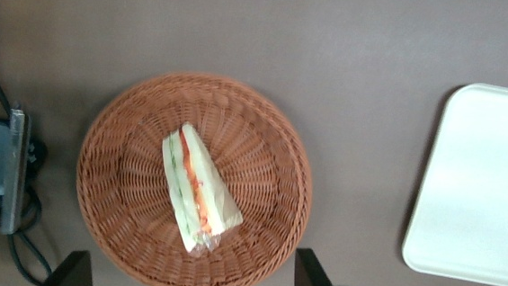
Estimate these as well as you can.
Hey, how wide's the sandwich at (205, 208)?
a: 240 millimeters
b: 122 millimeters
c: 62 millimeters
c
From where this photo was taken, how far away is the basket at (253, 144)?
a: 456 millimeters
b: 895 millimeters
a
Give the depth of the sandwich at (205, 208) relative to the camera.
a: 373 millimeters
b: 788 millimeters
a
